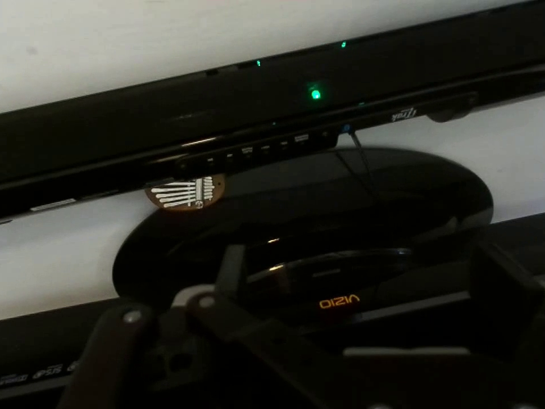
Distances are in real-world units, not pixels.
the spot at (x=429, y=366) ↔ the spot at (x=84, y=267) distance: 401 mm.
range delta the spot at (x=377, y=142) minus the spot at (x=356, y=105): 109 mm.
the soundbar near (x=97, y=133) camera range: 295 mm.
closer to viewer the spot at (x=429, y=366) vs the small thumb piano near (x=183, y=193): The spot at (x=429, y=366).
estimated depth of the spot at (x=366, y=383): 76 mm.
